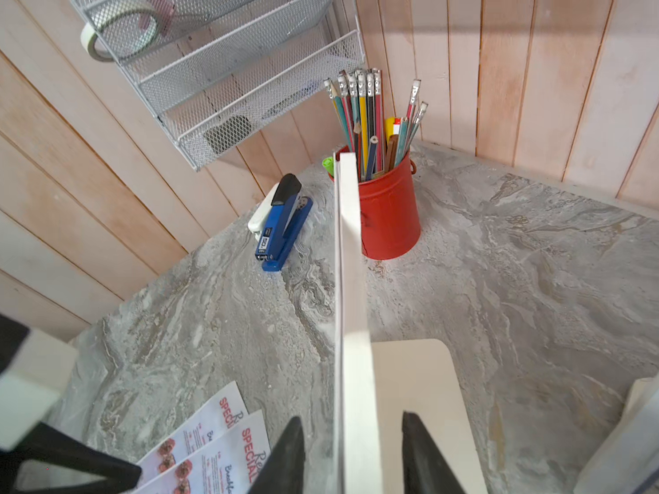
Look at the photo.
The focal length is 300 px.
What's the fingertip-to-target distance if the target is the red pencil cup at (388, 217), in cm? 27.5 centimetres
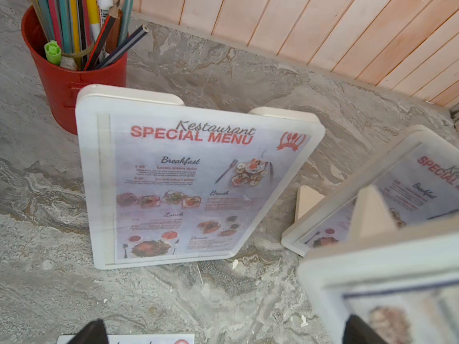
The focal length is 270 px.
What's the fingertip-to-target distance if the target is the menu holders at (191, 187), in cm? 13.1 centimetres
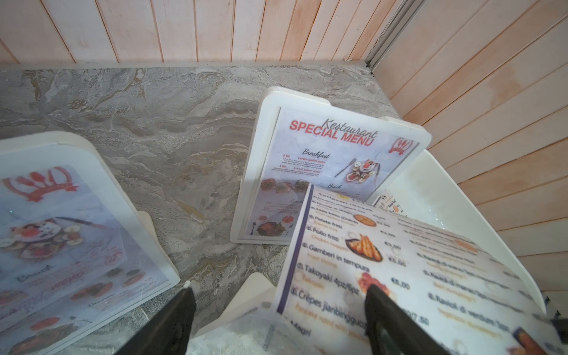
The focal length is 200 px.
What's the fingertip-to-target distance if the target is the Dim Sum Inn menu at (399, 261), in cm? 8.7 centimetres
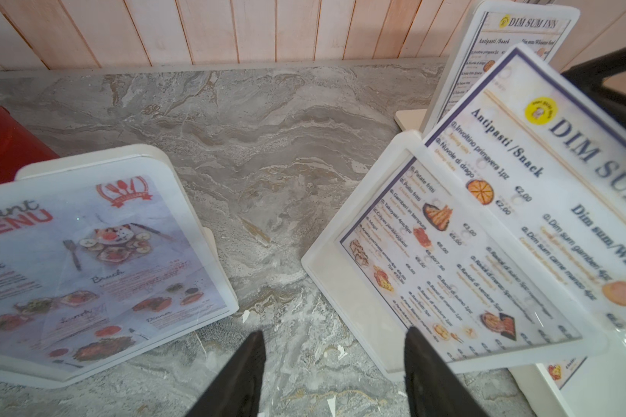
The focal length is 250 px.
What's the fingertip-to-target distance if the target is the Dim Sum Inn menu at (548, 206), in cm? 13.7 centimetres
